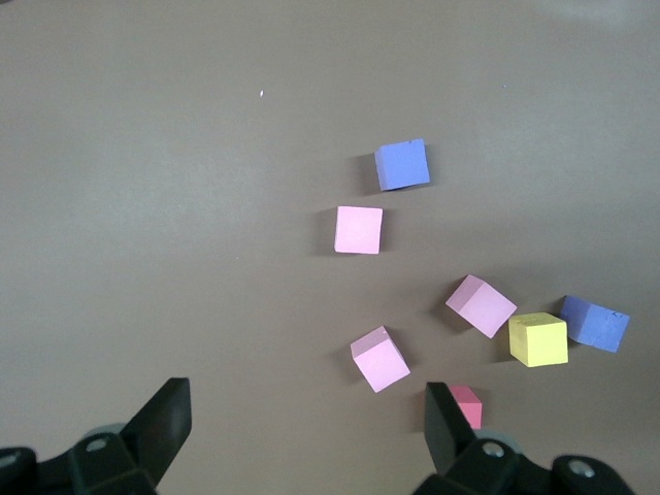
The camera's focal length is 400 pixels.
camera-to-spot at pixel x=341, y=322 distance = 62.9cm.
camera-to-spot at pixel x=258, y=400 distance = 63.8cm.
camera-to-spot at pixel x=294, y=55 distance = 58.5cm.
